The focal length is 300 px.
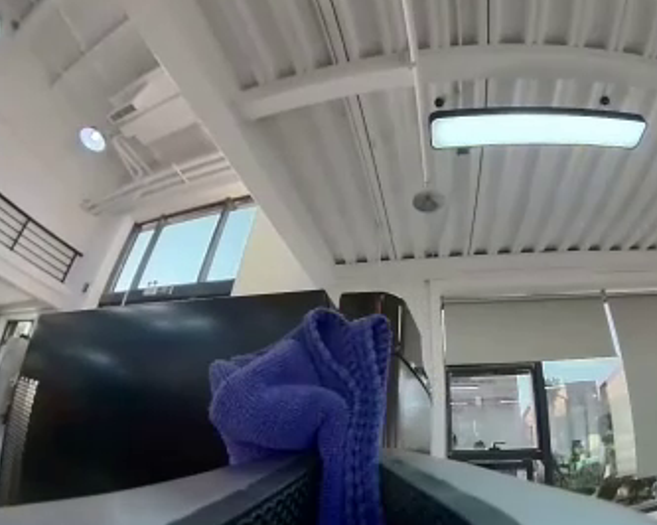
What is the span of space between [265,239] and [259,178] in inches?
77.21

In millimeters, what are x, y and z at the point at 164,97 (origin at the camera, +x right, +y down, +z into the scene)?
(-2539, -2602, 4158)

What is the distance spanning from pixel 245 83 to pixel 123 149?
16.124ft

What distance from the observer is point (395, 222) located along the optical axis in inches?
102.44

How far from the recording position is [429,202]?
70.97 inches

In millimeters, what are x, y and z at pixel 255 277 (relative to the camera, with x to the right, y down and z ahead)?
(-892, 172, 3607)

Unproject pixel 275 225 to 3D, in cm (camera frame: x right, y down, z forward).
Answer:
(-42.6, -29.5, 239.3)

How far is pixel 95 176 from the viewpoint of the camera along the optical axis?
551.3 cm

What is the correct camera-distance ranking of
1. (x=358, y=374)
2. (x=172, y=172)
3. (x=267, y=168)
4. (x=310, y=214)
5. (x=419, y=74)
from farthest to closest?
1. (x=172, y=172)
2. (x=310, y=214)
3. (x=267, y=168)
4. (x=419, y=74)
5. (x=358, y=374)

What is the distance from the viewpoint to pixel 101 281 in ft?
16.80

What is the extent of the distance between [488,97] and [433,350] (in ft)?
6.89

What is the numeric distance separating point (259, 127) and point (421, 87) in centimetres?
99.9

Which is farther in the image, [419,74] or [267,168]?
[267,168]

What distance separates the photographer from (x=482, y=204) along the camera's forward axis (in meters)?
2.26

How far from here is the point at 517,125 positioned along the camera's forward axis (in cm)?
131.4

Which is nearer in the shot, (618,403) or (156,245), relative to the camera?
(618,403)

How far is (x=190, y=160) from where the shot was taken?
4.87m

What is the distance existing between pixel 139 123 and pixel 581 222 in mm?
6264

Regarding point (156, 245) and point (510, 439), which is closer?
point (510, 439)

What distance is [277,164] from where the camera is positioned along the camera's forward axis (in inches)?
81.46

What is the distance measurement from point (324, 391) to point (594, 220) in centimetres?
317.7

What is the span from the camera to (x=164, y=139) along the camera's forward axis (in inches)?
203.22

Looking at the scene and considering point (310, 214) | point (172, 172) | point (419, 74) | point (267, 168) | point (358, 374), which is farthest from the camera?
point (172, 172)
